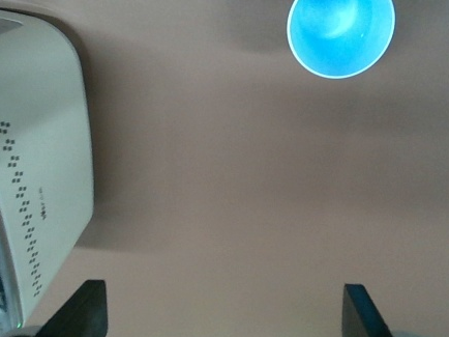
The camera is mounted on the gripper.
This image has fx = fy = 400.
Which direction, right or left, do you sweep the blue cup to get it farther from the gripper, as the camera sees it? right
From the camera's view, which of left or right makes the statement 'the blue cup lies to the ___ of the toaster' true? right
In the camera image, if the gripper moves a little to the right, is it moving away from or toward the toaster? away from
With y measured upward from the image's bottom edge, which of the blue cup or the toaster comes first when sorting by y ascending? the toaster
